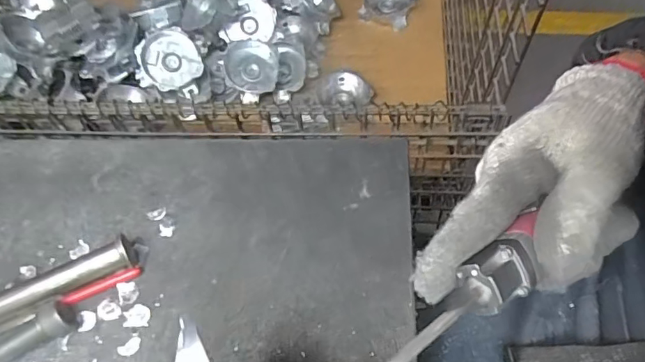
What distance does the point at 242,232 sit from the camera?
1.262ft

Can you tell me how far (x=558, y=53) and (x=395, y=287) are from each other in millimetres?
1373

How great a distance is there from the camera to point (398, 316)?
0.34 metres

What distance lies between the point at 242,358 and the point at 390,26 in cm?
111.0

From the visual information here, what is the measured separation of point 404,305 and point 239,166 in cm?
17.3

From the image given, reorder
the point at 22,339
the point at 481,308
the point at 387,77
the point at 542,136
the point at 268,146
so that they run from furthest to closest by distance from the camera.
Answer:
the point at 387,77, the point at 268,146, the point at 22,339, the point at 542,136, the point at 481,308

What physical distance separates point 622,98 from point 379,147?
0.607 ft

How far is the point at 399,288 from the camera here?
1.150ft

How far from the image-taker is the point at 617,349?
29.7 centimetres

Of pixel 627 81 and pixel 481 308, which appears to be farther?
pixel 627 81

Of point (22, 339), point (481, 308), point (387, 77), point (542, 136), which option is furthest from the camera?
point (387, 77)

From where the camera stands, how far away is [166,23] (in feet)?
3.92

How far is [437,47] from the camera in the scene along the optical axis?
51.10 inches

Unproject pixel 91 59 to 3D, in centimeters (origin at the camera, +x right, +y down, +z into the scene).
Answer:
(-50.5, -26.5, 113.4)

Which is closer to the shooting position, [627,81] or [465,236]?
[465,236]

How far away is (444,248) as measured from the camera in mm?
225

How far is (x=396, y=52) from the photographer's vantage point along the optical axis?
129.5 cm

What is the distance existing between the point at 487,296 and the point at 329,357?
15.4 centimetres

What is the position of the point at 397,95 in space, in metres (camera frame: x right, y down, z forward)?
(0.193, -0.218, 1.262)

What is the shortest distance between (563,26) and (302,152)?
1309 millimetres

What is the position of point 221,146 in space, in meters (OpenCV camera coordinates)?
(-0.084, -0.028, 0.419)

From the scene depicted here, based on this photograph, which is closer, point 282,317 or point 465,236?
point 465,236

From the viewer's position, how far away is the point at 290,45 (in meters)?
1.24
